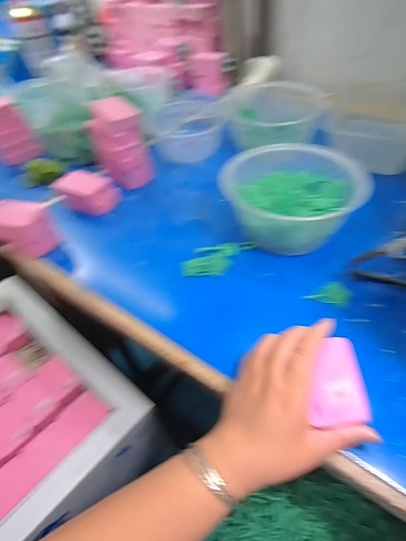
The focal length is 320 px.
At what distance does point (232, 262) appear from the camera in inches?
15.95

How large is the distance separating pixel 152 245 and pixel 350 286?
0.257m

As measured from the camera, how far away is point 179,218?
0.481 metres

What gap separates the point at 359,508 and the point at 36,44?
109.1 cm

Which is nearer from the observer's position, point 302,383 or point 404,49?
point 302,383

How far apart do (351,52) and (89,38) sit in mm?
700

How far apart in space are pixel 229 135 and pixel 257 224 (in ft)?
0.867

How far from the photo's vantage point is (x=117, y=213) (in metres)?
0.511

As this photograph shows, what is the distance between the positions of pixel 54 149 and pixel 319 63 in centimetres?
58.0

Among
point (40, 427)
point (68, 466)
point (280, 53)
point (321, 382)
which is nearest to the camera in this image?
point (321, 382)

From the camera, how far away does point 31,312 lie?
0.597m

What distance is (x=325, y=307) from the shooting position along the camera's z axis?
342mm

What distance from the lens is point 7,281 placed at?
2.114 ft

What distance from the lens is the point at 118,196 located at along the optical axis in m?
0.515

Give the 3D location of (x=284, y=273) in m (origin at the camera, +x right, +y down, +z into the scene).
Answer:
(0.101, 0.005, 0.385)

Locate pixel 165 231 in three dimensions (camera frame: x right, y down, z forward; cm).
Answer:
(-5.1, -5.3, 46.5)

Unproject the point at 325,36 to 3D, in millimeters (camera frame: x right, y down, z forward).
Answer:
(260, -487, 698)

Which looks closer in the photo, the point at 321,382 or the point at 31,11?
the point at 321,382

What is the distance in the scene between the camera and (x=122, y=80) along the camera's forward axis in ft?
2.445

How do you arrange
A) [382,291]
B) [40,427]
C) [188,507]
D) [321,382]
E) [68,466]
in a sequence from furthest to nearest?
[40,427]
[68,466]
[382,291]
[321,382]
[188,507]

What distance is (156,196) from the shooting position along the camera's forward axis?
52.4 centimetres

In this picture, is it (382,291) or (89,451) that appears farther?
(89,451)
